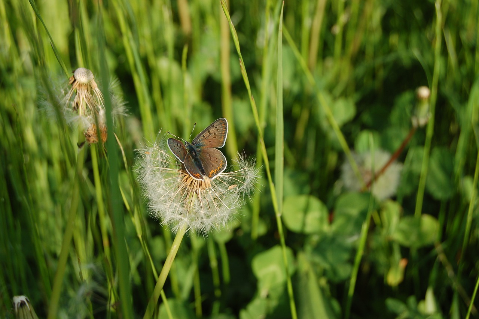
Question: What is the depth value of the dandelion seed @ (192, 191)?
1: 0.43 meters
2: 0.22 meters
Answer: 2

Question: So which is further, the butterfly or the dandelion stem @ (392, 158)?
1: the butterfly
2: the dandelion stem
Answer: 2

